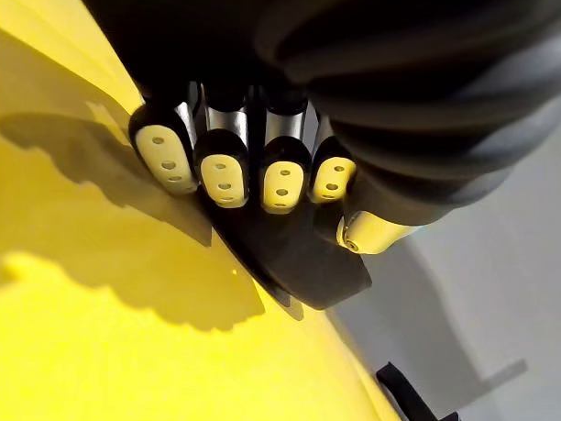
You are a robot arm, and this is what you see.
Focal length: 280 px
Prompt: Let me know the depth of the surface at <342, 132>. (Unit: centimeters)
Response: Approximately 6.3 centimeters

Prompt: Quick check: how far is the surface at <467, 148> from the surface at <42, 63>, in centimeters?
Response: Approximately 13.5 centimeters

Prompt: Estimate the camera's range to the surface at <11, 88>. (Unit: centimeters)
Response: Approximately 8.3 centimeters

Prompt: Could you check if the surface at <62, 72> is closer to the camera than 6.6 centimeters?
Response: No

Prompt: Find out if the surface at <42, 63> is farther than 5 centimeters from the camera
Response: Yes

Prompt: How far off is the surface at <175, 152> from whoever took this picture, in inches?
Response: Approximately 4.0 inches

